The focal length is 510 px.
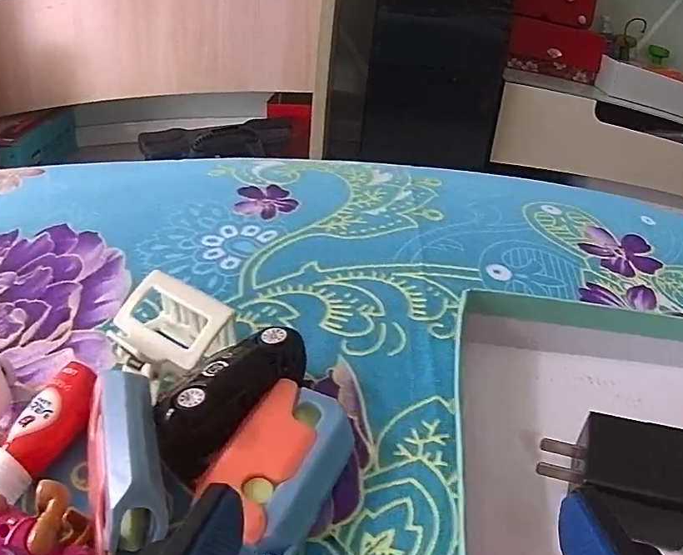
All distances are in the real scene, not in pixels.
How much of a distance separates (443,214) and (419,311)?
101 mm

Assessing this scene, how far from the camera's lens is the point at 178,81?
52.95 inches

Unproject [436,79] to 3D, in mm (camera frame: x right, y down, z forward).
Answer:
(219, -487, 1168)

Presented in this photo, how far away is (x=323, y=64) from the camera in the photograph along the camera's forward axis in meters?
0.905

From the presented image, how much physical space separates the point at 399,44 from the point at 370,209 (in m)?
0.944

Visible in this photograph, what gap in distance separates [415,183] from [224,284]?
0.171 meters

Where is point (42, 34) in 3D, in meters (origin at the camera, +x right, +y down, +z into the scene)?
(-0.900, -0.752, 1.216)

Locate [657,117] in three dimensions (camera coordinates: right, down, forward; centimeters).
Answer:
(87.2, -49.3, 120.7)

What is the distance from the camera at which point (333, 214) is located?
33.0cm

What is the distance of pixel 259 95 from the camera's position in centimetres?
150.0

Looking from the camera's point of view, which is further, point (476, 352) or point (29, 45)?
point (29, 45)

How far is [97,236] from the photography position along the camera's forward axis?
0.311 meters

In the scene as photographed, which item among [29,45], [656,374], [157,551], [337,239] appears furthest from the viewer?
[29,45]

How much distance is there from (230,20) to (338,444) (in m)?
1.345

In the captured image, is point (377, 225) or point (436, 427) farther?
point (377, 225)

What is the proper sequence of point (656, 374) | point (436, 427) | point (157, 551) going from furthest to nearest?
point (656, 374) > point (436, 427) > point (157, 551)

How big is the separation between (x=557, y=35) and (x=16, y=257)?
142.5 centimetres

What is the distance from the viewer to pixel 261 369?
0.644ft

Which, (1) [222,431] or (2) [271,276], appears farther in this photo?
(2) [271,276]

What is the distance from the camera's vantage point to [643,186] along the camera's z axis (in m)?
1.312

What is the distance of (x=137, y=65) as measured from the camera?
1.308 meters

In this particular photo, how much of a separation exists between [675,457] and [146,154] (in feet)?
4.283

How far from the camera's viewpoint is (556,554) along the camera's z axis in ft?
0.490
